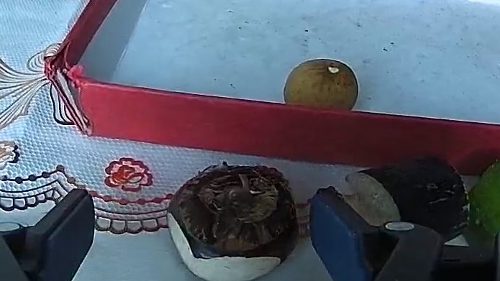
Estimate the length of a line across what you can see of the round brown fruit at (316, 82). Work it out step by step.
Real size ≈ 3.1 cm
Endpoints: (285, 81), (358, 85)
Size in pixels = sqrt((358 - 285)^2 + (85 - 81)^2) = 73 px
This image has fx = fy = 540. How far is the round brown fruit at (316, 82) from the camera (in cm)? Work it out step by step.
Distance from the camera = focal length * real size / size in pixels = 540 * 3.1 / 73 = 22.9 cm
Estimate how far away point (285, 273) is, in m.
0.169
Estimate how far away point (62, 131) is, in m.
0.218
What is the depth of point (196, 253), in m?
0.157
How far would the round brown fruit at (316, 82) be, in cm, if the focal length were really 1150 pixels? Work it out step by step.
Distance from the camera = focal length * real size / size in pixels = 1150 * 3.1 / 73 = 48.8 cm
